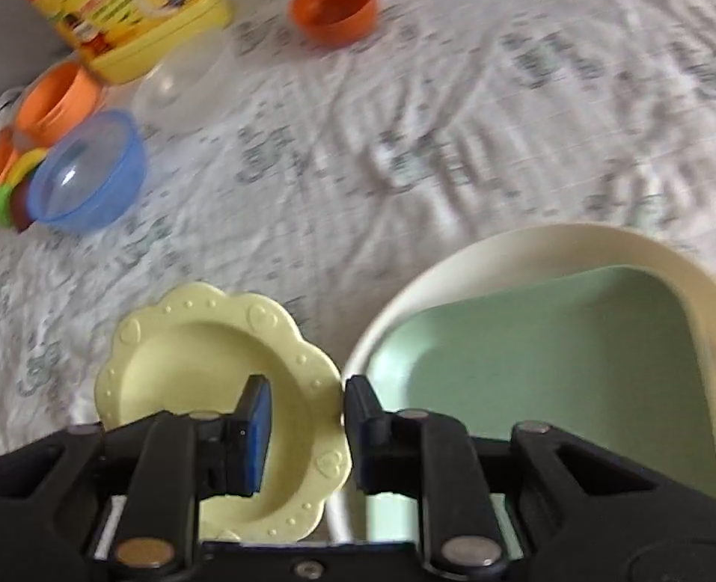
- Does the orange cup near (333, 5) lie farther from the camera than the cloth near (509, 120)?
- yes
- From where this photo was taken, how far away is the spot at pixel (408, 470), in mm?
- Looks like 101 millimeters.
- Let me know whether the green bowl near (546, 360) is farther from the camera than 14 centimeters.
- yes
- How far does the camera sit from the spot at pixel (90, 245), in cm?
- 38.2 centimeters, roughly.
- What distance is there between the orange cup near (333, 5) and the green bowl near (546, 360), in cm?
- Approximately 30.0 centimeters.
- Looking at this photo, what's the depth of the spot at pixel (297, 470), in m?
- Somewhere near 0.148 meters.
